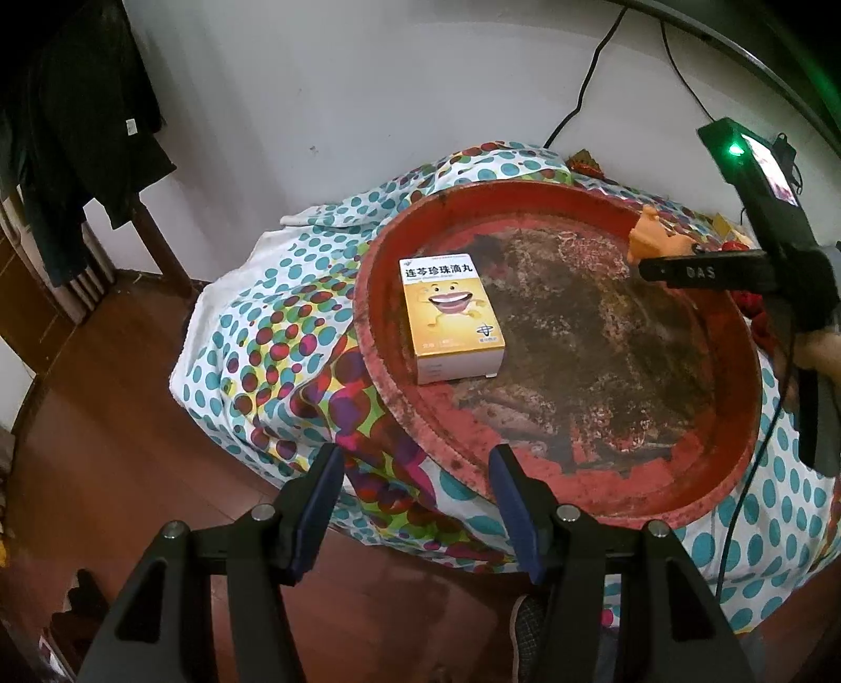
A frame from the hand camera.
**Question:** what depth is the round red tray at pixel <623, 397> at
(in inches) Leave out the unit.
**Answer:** 7.0

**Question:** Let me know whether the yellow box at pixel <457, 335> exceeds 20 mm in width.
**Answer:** yes

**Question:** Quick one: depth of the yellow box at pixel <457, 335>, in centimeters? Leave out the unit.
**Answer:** 17.6

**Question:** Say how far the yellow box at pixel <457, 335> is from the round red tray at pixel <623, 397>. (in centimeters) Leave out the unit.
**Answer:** 11.9

